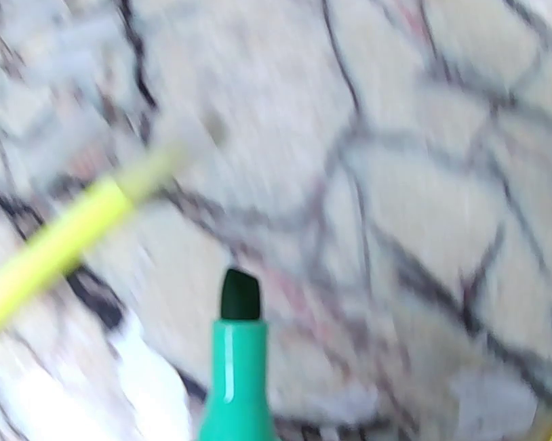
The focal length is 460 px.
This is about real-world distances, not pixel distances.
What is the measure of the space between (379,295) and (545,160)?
0.09 metres

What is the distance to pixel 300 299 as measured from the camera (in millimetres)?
145

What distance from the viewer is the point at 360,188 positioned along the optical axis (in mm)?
152

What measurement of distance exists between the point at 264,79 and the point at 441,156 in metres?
0.07

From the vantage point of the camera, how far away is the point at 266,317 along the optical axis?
0.14 metres

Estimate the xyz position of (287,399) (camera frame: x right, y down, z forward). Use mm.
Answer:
(4, 56, 137)

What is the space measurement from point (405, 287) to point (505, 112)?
0.08 meters

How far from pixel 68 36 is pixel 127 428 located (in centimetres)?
17.2

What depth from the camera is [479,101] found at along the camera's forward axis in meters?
0.16

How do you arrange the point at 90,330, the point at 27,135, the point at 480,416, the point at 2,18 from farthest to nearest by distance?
the point at 2,18 → the point at 27,135 → the point at 90,330 → the point at 480,416

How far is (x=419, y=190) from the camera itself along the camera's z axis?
0.15 meters

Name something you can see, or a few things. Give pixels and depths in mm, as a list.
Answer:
- green marker (236, 416): 54 mm

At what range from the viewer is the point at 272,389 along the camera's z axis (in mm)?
138

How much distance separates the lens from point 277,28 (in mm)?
173

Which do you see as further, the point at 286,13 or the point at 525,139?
the point at 286,13

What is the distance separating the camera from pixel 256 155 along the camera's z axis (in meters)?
0.16

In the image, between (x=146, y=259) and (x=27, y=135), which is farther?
(x=27, y=135)

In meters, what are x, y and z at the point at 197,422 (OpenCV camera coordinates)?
(-0.025, 0.066, 0.137)
